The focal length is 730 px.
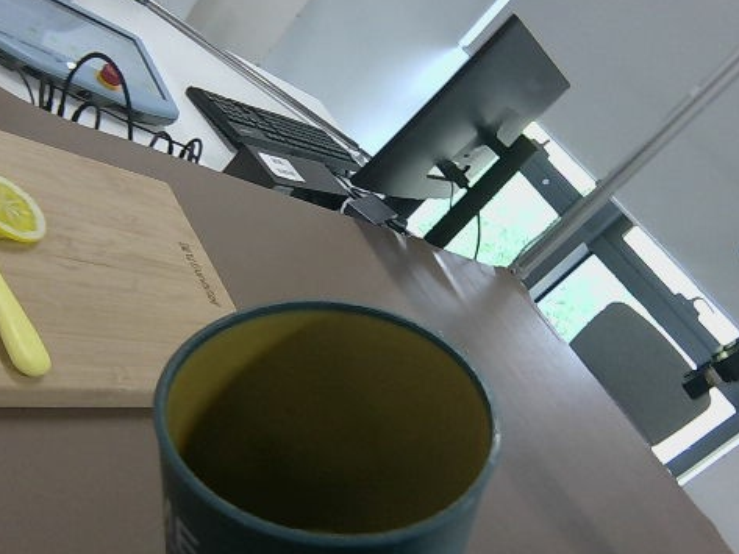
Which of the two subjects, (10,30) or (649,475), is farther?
(649,475)

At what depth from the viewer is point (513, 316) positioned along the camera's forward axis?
50.37 inches

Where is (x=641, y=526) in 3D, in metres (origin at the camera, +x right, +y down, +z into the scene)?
(0.366, 0.337, 0.980)

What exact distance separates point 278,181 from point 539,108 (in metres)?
0.571

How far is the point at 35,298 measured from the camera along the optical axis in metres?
0.434

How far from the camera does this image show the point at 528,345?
47.81 inches

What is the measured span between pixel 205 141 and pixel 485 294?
0.529m

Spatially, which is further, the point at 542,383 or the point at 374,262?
the point at 542,383

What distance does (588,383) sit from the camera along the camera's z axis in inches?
52.07

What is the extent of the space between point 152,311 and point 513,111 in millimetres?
865

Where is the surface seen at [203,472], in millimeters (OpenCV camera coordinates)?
(-46, 54, 202)

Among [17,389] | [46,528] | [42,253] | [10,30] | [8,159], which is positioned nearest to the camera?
[46,528]

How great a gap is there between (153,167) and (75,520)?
15.91 inches

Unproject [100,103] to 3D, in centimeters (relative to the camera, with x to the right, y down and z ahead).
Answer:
(-34.4, -22.2, 92.8)

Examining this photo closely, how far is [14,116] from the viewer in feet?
1.909

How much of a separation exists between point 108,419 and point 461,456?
311mm

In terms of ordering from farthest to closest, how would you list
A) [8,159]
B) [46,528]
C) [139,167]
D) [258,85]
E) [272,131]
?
[258,85] > [272,131] > [139,167] > [8,159] > [46,528]

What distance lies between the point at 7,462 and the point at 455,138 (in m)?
0.883

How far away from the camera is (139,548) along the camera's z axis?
38.4 centimetres

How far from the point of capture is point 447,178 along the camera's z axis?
1293mm

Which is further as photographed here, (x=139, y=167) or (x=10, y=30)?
(x=10, y=30)

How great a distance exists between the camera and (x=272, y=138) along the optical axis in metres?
1.261

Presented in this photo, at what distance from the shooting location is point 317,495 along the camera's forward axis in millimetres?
220
